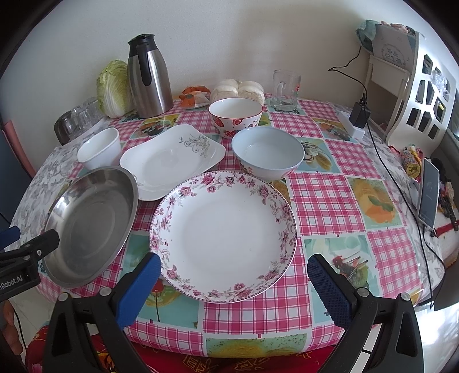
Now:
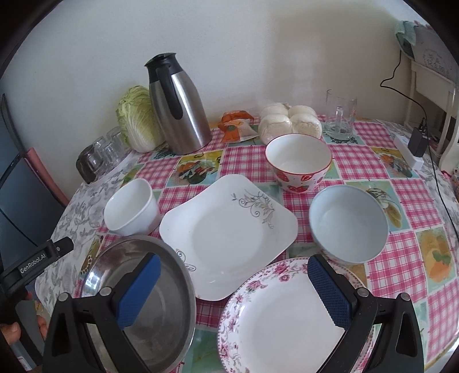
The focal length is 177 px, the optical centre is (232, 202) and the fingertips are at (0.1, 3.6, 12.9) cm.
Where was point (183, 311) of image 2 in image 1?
[128, 213]
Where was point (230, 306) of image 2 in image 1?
[164, 204]
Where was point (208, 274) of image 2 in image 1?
[152, 188]
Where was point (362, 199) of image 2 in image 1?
[283, 137]
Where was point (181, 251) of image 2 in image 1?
[134, 174]
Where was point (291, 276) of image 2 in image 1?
[216, 188]
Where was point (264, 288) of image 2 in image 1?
[194, 196]
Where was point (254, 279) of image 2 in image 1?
[185, 185]
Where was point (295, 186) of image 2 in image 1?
[229, 130]
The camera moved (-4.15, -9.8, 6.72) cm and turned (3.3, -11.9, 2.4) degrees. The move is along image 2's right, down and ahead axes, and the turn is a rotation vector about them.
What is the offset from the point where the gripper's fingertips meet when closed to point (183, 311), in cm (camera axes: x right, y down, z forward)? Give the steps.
Same point in image 1: (128, 213)
Lens distortion: too large to triangulate
Depth ~ 20.0 cm
Right of the camera ~ -6.7 cm
Down from the camera ~ 14.9 cm
Offset = (right, down, depth) - fingertips = (-6.7, 14.9, 20.0) - (0.1, 3.6, 12.9) = (-6.8, 11.3, 7.1) cm
Would the fingertips close on that exact spot? no
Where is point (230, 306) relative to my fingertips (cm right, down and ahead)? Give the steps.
Same point in image 1: (164, 204)
Lens distortion: too large to triangulate
Depth ~ 17.4 cm
Right of the camera ~ -0.2 cm
Down from the camera ~ 11.7 cm
Offset = (right, down, depth) - fingertips = (-0.2, 11.7, 17.4) - (0.1, 3.6, 12.9) = (-0.3, 8.1, 4.5) cm
Would the fingertips close on that exact spot? no
